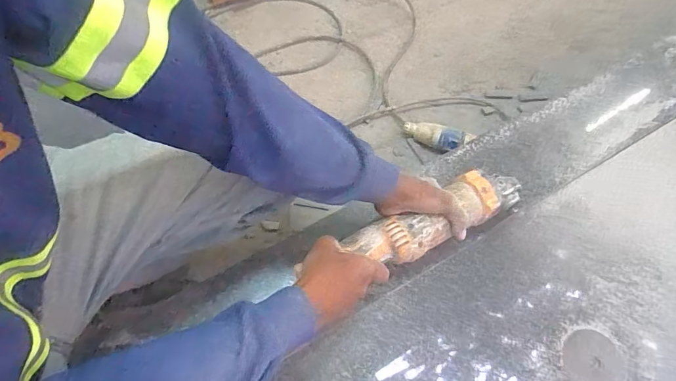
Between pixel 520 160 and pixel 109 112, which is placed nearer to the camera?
pixel 109 112

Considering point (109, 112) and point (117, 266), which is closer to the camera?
point (109, 112)

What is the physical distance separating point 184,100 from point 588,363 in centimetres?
59.3

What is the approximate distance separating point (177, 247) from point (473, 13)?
95.6 cm

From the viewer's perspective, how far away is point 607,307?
56.8cm

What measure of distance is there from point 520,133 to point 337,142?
42.5 centimetres

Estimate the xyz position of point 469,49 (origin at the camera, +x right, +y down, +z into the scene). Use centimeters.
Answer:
(33.4, -35.7, 100.7)

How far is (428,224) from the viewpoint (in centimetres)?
51.5

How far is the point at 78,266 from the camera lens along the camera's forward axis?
1.412ft

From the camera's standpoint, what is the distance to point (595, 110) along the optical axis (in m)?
0.726

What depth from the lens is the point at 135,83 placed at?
10.27 inches

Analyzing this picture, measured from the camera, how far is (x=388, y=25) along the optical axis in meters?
1.017

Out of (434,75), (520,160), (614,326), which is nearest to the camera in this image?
(614,326)

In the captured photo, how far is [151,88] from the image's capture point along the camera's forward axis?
307 mm

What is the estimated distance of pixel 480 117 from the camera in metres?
0.901

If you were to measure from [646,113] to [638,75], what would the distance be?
89mm

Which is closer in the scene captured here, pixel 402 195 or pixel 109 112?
pixel 109 112

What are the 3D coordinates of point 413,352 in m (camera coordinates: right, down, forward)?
(0.102, 0.217, 0.533)

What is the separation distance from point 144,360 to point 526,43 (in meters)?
1.076

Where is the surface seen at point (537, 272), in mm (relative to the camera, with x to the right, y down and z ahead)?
(293, 121, 585)

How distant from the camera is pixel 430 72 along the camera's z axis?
95.7 cm

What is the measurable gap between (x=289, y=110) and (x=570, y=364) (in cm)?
49.9

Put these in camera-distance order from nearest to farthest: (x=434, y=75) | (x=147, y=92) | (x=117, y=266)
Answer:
(x=147, y=92) < (x=117, y=266) < (x=434, y=75)
